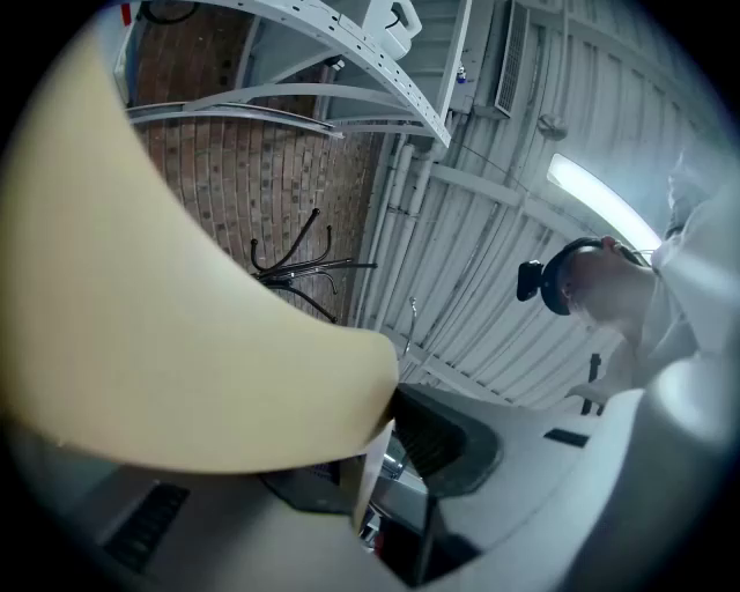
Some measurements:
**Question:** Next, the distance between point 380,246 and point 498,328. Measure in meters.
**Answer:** 1.45m

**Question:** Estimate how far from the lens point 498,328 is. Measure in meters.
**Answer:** 1.56m

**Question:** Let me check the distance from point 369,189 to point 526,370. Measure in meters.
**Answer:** 2.49m

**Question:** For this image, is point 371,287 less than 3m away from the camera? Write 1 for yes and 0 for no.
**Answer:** 1

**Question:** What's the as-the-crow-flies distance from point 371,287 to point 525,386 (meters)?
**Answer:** 2.20m

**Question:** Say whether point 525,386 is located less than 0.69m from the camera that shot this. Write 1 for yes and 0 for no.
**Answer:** 0

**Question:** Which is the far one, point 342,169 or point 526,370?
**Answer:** point 526,370

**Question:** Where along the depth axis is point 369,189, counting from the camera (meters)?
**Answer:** 1.34m

